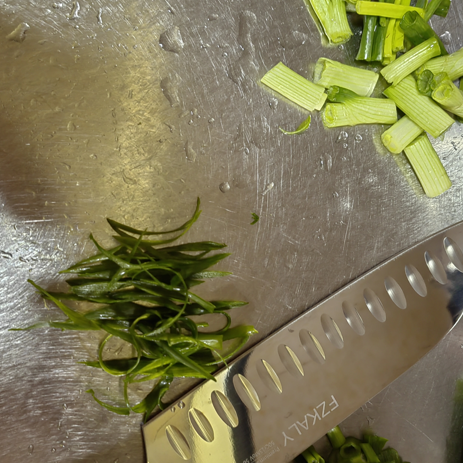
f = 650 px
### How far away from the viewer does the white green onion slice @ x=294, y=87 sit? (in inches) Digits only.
11.2

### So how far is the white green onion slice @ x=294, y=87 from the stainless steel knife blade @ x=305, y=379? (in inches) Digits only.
5.0

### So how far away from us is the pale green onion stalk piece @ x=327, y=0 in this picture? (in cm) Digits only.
28.5

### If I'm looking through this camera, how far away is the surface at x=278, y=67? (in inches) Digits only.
11.2

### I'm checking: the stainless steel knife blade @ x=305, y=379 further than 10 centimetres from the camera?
yes

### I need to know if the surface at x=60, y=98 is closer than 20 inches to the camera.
yes

